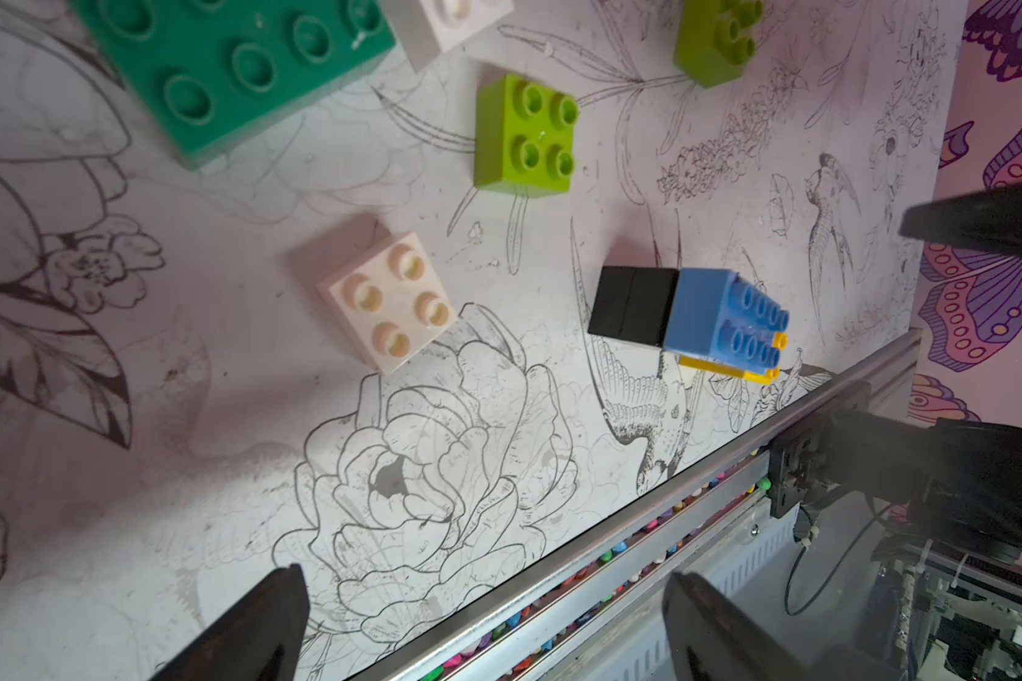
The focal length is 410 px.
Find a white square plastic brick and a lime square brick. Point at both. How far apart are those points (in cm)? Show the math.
White square plastic brick: at (383, 295), depth ~ 12.4 cm
Lime square brick: at (527, 116), depth ~ 13.8 cm
Gap in the image plane ~ 7.3 cm
Depth gap = 13.8 - 12.4 = 1.4 cm
Distance = sqrt(gap in the image plane**2 + depth gap**2) = sqrt(7.3**2 + 1.4**2) = 7.4 cm
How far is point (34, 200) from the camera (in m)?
0.096
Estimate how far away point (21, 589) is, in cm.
10.7
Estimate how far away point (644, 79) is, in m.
0.193
